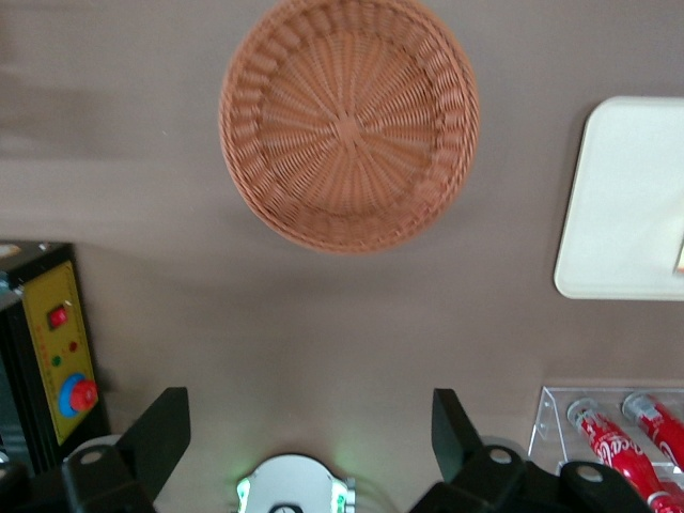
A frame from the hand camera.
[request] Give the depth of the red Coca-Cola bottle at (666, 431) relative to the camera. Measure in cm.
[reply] 57.2 centimeters
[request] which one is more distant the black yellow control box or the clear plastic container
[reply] The clear plastic container
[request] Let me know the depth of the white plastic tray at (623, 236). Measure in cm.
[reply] 56.5 centimeters
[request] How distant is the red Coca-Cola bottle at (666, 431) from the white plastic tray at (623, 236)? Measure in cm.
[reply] 27.6 centimeters
